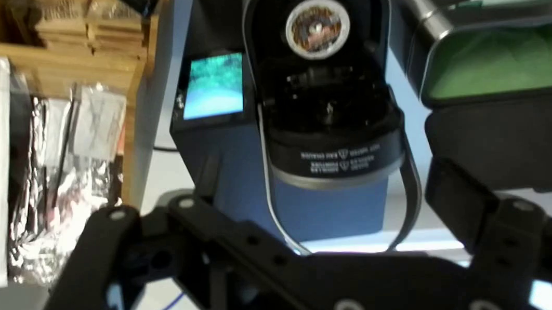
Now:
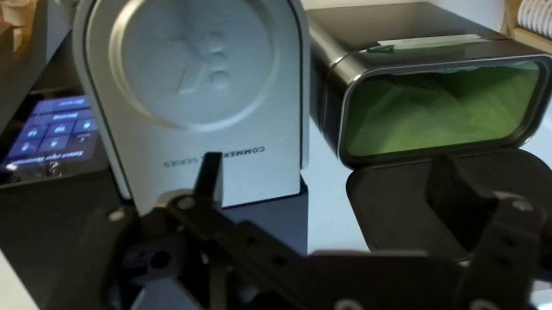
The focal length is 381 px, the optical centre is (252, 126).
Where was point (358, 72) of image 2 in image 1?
[445, 29]
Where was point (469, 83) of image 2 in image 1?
out of view
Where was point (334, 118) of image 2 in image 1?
[419, 66]
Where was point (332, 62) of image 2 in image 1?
[422, 16]
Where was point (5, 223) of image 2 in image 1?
[190, 149]
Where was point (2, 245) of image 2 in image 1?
[186, 162]
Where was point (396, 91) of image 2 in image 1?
[484, 34]
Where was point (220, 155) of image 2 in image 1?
moved
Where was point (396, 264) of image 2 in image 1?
on the gripper
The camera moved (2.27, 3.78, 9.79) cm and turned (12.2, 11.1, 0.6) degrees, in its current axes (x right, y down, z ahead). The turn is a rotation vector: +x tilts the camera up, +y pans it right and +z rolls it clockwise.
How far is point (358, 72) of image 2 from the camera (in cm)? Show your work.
Match in image 1: (445, 29)
Lens distortion: small
Without the rotation = (445, 29) rotated by (-12.2, -11.1, -0.6) degrees = (355, 115)
Disparity in y = 115 - 72 = 43 px
Pixels from centre = 115 - 126 = -11 px
Depth = (focal length * move down - pixels from centre * move ahead) / disparity = (381 * 3.78 - (-11) * 9.79) / 43 = (1440.18 - (-107.69)) / 43 = 1547.87 / 43 = 36.0 cm
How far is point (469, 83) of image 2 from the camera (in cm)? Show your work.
Match in image 1: out of view, so can't triangulate
Estimated depth ≈ 48.8 cm
